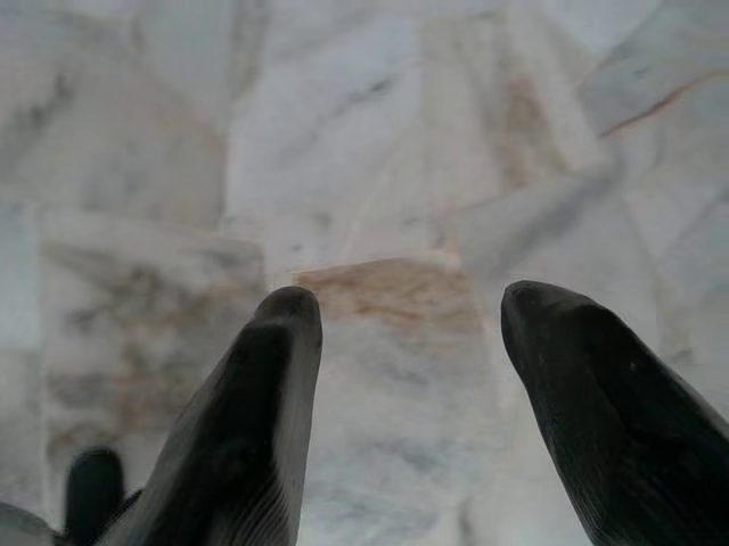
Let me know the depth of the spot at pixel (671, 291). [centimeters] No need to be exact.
83
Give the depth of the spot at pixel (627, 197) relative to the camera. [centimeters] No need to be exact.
84
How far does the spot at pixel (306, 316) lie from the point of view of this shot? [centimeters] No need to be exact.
9
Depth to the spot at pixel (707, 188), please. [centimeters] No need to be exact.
85
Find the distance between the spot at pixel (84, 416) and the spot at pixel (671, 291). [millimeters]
974
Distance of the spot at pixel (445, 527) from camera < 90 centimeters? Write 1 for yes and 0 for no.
1
